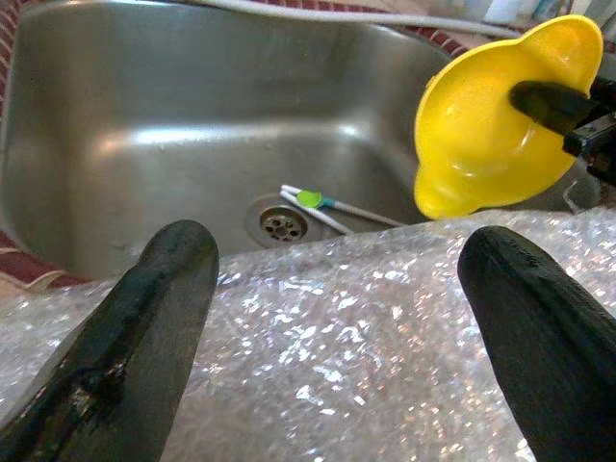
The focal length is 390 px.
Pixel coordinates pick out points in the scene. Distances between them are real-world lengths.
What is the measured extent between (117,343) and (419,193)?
0.26 metres

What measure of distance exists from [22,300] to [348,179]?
0.40 meters

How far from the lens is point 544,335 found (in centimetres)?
6.9

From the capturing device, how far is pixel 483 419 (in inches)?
4.24

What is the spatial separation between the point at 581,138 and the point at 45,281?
0.26 m

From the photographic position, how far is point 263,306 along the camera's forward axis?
0.377ft

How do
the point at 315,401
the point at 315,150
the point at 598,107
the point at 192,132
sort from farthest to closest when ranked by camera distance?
the point at 315,150 > the point at 192,132 > the point at 598,107 > the point at 315,401

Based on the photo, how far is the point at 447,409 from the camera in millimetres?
107

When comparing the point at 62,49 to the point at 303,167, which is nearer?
the point at 62,49

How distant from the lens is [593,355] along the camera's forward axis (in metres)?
0.06

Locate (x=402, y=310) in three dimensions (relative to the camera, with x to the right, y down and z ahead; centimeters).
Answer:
(3.0, 2.6, 12.4)

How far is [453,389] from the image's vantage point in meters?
0.11

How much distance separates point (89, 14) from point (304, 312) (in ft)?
1.10

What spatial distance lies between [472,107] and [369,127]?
243mm

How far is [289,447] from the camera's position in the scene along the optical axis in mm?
94

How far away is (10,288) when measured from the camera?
0.401ft

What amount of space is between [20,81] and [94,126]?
12.9 centimetres

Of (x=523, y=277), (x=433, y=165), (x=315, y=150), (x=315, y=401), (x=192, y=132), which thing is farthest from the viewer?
(x=315, y=150)

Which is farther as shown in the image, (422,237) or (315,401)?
(422,237)

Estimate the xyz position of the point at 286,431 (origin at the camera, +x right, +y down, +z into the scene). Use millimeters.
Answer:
(-6, 50, 96)

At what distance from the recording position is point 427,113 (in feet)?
0.87

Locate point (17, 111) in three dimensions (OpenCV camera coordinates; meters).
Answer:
(-0.164, -0.066, 0.215)

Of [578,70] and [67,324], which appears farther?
[578,70]
